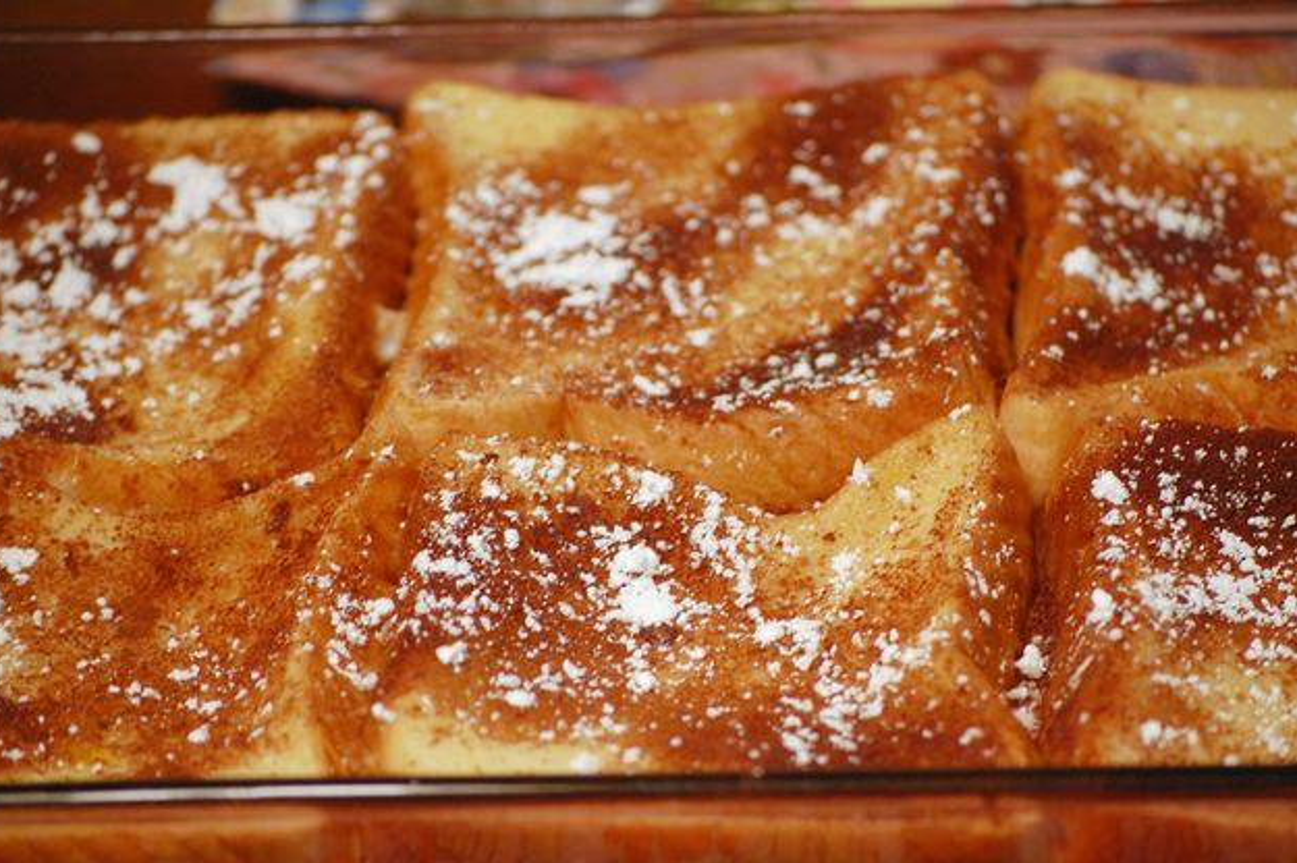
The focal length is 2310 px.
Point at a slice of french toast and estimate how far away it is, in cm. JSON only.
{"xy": [667, 613], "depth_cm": 35.3}
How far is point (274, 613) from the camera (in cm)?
35.8
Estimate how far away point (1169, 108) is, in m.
0.434
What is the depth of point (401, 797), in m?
0.305
